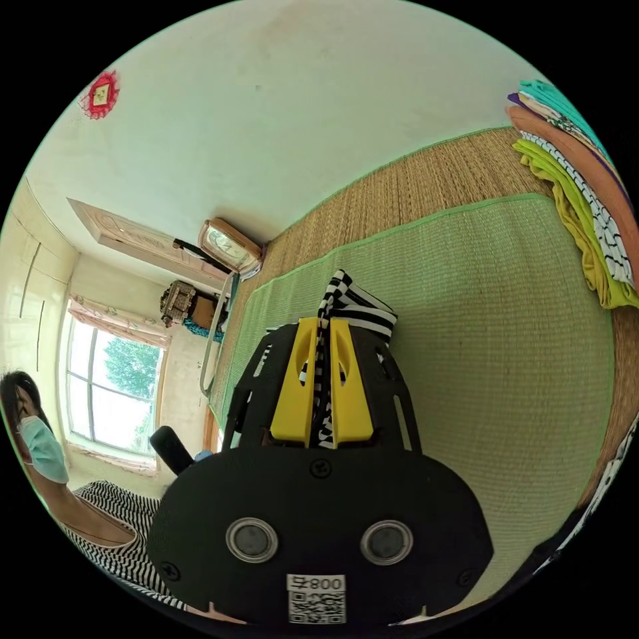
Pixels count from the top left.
| range to the straw mat @ column 426, row 180 | 0.289 m |
| straight-line distance the straw mat @ column 426, row 180 to the spot at pixel column 462, row 392 | 0.409 m |
| lens-to-spot at pixel column 255, row 259 distance | 0.886 m |
| the spot at pixel column 271, row 430 or the spot at pixel column 381, row 187 nearer camera | the spot at pixel column 271, row 430 |
| camera-to-spot at pixel column 218, row 293 distance | 2.141 m |
| nearer item, the spot at pixel column 206, row 424 vs the spot at pixel column 477, row 399 | the spot at pixel column 477, row 399 |
| camera range to the spot at pixel column 462, row 392 | 0.180 m |
